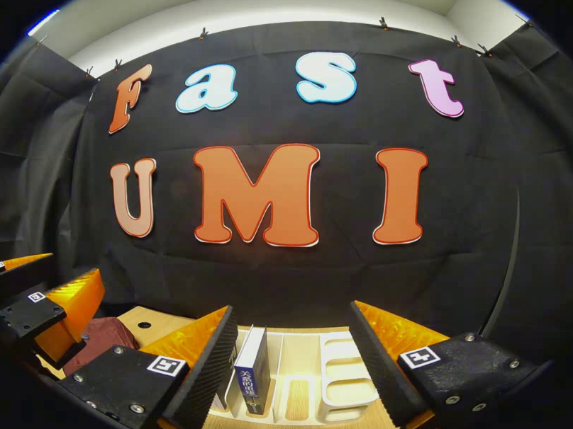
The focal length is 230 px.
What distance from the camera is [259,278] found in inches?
25.32

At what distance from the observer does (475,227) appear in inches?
22.63

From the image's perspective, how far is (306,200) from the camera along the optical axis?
0.594m

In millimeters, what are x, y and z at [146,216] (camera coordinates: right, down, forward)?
(-458, 1, 668)

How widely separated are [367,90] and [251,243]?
611mm

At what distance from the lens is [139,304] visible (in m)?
0.685

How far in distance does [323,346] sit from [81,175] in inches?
43.24

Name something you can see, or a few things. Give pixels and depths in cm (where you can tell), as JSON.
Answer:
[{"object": "schoolbag", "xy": [101, 338], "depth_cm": 38.7}, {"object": "white rack", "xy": [346, 380]}, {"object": "dark-spined book", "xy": [252, 371]}]

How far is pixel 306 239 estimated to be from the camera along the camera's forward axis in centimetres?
60.4

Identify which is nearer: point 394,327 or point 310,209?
point 394,327

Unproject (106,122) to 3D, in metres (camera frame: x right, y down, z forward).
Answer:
(-0.786, -0.479, 0.718)

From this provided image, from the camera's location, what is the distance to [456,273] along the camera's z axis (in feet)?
2.033

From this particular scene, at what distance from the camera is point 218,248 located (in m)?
0.646

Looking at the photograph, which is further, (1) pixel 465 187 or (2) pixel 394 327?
(1) pixel 465 187

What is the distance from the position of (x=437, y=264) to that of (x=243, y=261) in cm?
60.4

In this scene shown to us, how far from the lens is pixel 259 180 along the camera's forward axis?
23.75 inches

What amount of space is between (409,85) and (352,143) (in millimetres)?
322
